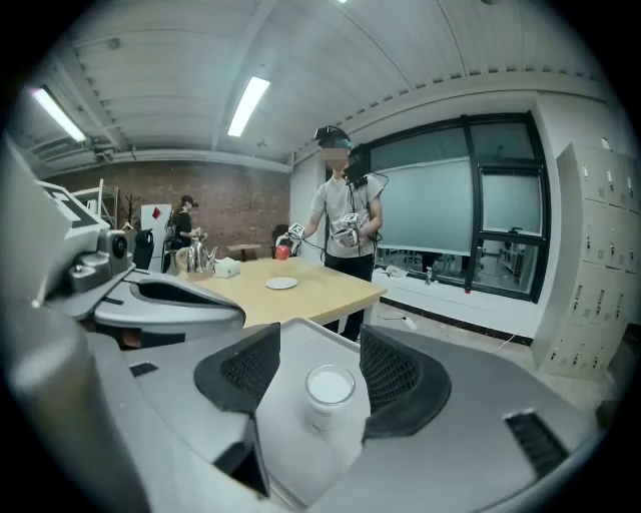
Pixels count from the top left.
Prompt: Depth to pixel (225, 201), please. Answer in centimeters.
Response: 279.0cm, roughly.

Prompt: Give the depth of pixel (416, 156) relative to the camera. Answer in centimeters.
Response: The depth is 177.7cm.

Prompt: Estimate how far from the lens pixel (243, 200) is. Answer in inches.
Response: 119.5in, roughly.

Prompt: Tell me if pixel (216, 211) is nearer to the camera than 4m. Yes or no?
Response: yes

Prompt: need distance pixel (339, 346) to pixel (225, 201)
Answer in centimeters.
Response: That's roughly 347.7cm.

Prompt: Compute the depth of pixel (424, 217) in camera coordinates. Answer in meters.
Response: Around 1.810m.

